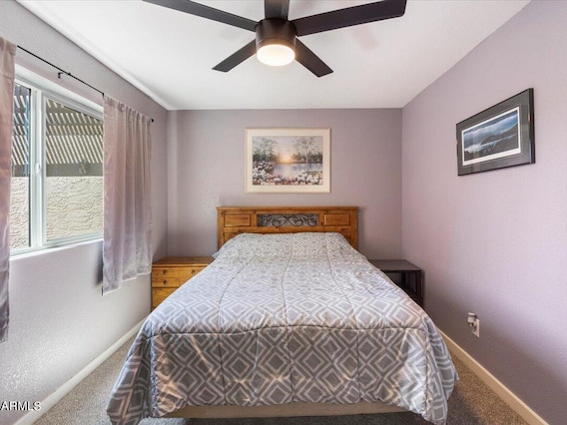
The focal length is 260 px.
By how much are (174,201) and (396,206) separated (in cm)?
289

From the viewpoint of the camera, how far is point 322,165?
3.32 metres

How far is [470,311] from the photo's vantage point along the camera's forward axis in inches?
80.3

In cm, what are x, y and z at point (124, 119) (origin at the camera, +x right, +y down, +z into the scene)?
(-145, -85, 239)

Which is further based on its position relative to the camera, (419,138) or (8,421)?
(419,138)

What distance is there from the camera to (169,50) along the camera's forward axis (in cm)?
206

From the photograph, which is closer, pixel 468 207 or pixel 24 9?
pixel 24 9

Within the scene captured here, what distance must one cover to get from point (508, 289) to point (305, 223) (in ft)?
6.78

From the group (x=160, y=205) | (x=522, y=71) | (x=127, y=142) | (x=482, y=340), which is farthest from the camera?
(x=160, y=205)

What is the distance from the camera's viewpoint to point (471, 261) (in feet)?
6.67

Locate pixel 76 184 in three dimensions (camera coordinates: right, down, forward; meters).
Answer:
(-1.70, -0.24, 2.16)

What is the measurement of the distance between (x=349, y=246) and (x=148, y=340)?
208 centimetres

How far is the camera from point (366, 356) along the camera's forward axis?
1.29 m

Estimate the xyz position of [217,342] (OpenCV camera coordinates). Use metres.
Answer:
(-0.33, 0.66, 1.31)

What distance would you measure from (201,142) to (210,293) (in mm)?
2345

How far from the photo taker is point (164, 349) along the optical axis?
4.28 ft

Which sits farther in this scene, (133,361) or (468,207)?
(468,207)

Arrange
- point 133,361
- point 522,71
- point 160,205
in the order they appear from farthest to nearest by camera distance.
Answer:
point 160,205
point 522,71
point 133,361

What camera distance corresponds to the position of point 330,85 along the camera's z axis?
262cm

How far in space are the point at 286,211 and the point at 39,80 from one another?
7.91ft

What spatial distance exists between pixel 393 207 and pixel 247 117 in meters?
2.22

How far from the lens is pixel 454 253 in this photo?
2.24 m

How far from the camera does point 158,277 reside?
298cm
